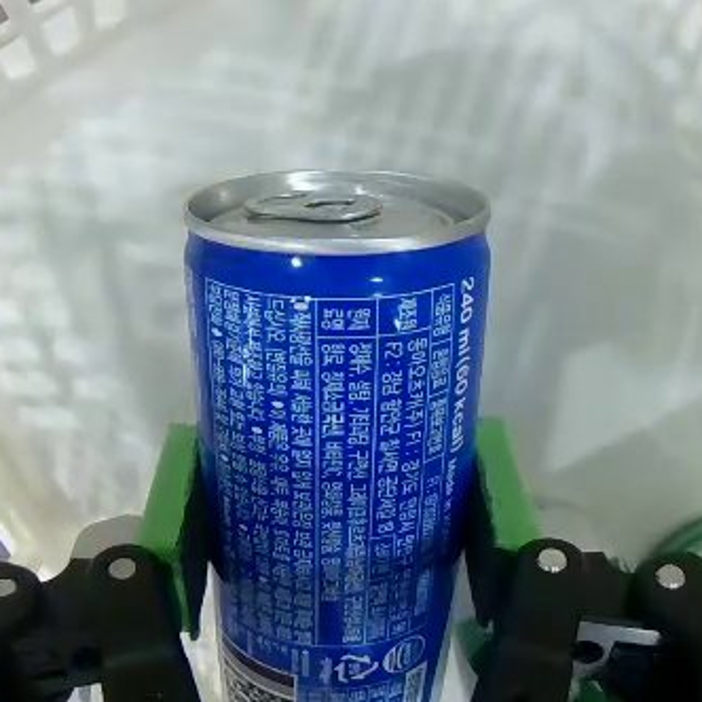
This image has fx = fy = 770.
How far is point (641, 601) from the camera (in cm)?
8.9
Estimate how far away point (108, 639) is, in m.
0.087
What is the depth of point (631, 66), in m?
0.170
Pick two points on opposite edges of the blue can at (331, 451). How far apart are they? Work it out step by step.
Physical span ≈ 4.5 cm
Edges: (200, 452), (475, 450)
Span in pixels = √((475 - 200)² + (452 - 450)²) = 275 px
